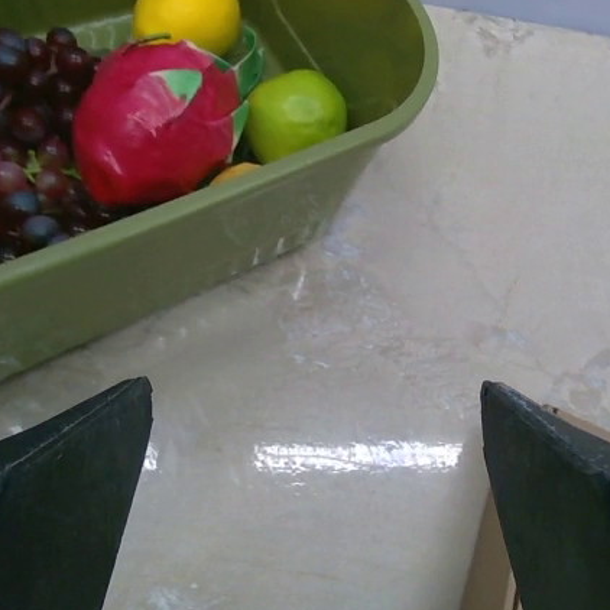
What distance is the box at pixel (337, 12) from the robot's fingertips? A rough figure will do.
Answer:
approx. 30 cm
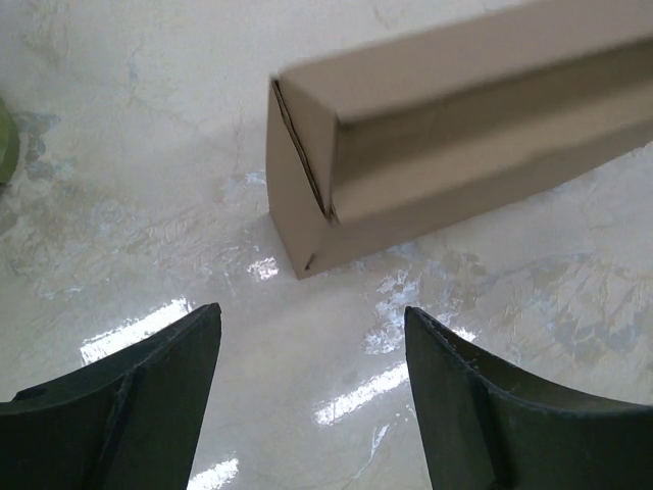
What distance is the cardboard at pixel (402, 138) from the robot's fingertips? A rough figure will do.
Answer:
approx. 7 cm
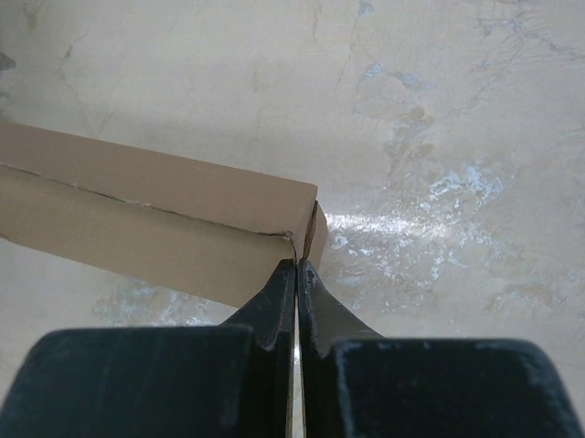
What distance is the cardboard at pixel (187, 225) from the robot's fingertips? A rough figure will do.
Answer:
approx. 7 cm
